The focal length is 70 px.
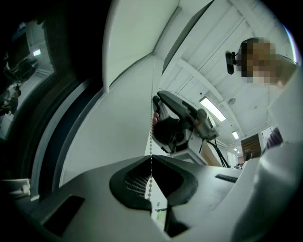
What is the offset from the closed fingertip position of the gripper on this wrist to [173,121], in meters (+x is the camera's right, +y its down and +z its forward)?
(0.044, -0.052, 0.052)

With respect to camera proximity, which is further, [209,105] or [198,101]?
[198,101]

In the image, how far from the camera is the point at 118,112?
0.25 meters

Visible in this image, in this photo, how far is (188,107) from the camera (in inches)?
6.07

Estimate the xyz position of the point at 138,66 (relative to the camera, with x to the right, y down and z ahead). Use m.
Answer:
(-0.101, -0.432, 0.483)

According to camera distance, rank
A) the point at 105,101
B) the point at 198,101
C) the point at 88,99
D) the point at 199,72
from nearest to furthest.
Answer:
the point at 88,99, the point at 105,101, the point at 199,72, the point at 198,101

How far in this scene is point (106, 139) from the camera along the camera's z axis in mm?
199

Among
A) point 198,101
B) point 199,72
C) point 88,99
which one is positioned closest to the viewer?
point 88,99

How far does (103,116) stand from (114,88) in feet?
0.49

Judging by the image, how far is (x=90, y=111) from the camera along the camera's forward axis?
205mm

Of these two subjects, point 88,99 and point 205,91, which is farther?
point 205,91

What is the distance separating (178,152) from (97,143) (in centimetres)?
22.3

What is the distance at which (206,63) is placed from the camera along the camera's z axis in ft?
3.20

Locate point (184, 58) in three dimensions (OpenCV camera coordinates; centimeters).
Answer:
(61.8, -120.9, 103.8)

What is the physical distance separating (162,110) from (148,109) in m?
0.16

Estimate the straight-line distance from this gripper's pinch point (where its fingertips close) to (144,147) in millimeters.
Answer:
136

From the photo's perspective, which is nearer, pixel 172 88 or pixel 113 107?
pixel 113 107

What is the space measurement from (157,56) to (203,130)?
124.9 cm

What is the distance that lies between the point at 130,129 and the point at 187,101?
6.812ft

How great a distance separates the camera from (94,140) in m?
0.18

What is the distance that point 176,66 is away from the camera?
121.0 cm

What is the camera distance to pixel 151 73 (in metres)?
0.50

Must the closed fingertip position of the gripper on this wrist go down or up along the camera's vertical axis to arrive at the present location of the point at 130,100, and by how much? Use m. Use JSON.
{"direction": "up", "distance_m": 0.143}

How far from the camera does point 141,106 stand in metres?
0.31

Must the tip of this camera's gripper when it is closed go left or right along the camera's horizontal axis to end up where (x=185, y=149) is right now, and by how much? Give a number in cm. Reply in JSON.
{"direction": "right", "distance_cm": 4.6}

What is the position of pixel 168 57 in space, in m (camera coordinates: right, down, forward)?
(0.317, -1.180, 1.053)

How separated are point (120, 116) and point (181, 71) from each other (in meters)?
1.65
